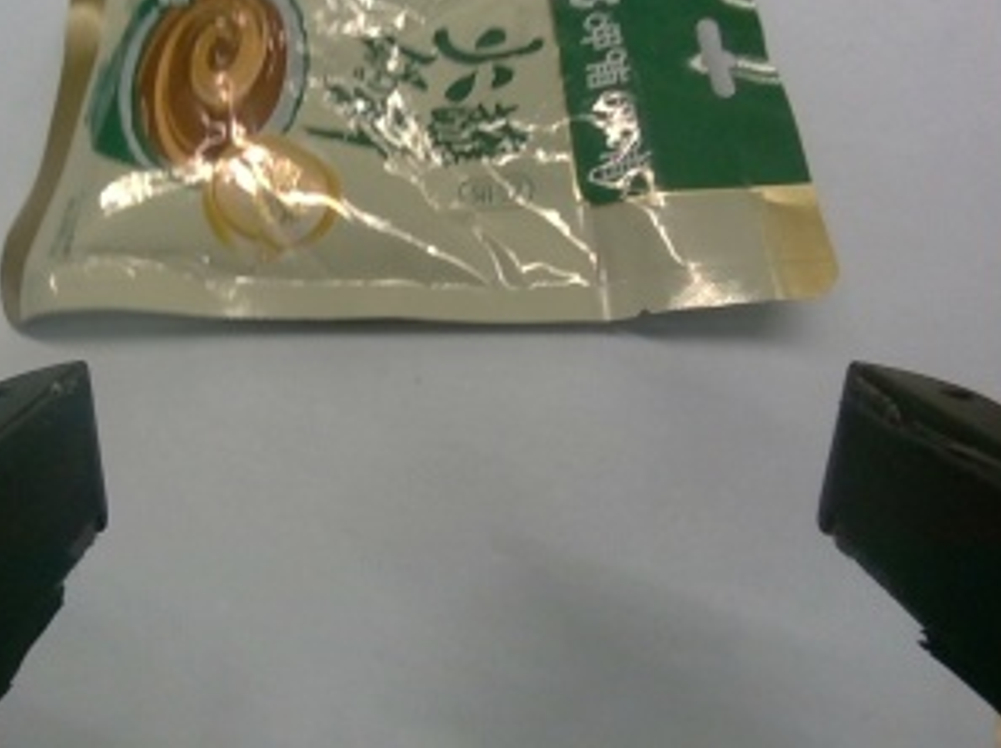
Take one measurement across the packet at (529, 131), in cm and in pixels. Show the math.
Actual size ≈ 17.6 cm
Edges: (52, 131), (793, 131)
Apparent size = 793 - 52 = 741 px
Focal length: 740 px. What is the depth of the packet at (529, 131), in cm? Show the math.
Distance from the camera = focal length × actual size / apparent size = 740 × 17.6 / 741 = 17.6 cm
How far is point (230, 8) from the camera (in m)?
0.18
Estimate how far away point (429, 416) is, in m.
0.15
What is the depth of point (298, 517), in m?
0.14
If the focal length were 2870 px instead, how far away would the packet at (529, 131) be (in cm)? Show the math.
Distance from the camera = focal length × actual size / apparent size = 2870 × 17.6 / 741 = 68.2 cm
